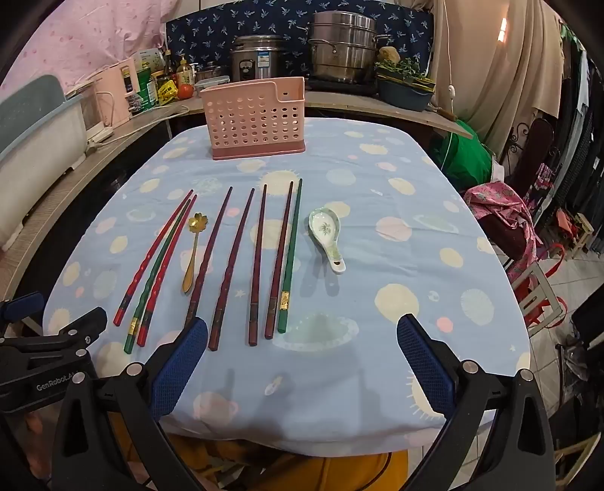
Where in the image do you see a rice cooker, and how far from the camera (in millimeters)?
(261, 57), 697 millimeters

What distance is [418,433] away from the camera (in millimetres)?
136

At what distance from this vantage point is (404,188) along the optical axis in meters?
0.348

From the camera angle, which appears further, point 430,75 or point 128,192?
point 430,75

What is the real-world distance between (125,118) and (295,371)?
0.923 metres

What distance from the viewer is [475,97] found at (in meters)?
0.798

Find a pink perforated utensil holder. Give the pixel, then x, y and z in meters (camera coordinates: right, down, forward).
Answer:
(254,118), at (-0.088, -0.243, 0.363)

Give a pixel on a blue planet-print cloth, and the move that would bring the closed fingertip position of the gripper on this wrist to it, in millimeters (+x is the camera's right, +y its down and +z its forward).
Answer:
(415, 264), offset (128, -24, 118)

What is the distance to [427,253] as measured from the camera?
257 mm

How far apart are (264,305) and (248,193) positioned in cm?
18.6

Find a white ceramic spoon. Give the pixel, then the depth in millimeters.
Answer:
(327, 236), 270 millimeters

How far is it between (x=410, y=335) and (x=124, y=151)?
2.755 ft

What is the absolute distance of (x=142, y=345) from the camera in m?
0.178

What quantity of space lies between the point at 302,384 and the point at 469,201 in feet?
3.274

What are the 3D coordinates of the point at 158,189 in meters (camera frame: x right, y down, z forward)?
(-0.263, -0.118, 0.355)

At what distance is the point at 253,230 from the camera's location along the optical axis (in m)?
0.281

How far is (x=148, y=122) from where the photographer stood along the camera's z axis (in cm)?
48.4

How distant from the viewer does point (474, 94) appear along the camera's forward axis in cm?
78.5

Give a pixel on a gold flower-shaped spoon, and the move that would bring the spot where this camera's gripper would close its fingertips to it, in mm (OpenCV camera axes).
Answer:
[198, 222], offset (-138, -77, 153)

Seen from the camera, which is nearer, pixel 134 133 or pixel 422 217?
pixel 422 217

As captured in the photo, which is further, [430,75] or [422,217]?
[430,75]

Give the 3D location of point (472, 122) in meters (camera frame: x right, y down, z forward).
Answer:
(0.991, -0.772, 0.936)
